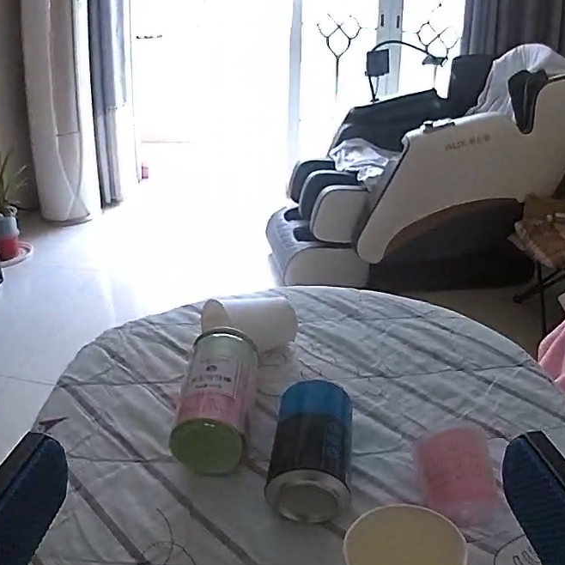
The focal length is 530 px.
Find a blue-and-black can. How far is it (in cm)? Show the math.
Pixel: (309, 464)
Edges: (272, 450), (351, 452)
Size in pixels = √((351 - 272)² + (452 - 450)²) = 79 px
Physical size ≈ 6.0 cm
Distance from the camera = focal length · physical size / size in pixels = 530 · 6.0 / 79 = 40.3 cm
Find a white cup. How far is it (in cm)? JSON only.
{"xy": [404, 553], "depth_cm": 27.0}
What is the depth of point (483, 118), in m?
1.816
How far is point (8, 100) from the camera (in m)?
2.459
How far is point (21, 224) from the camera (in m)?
2.699
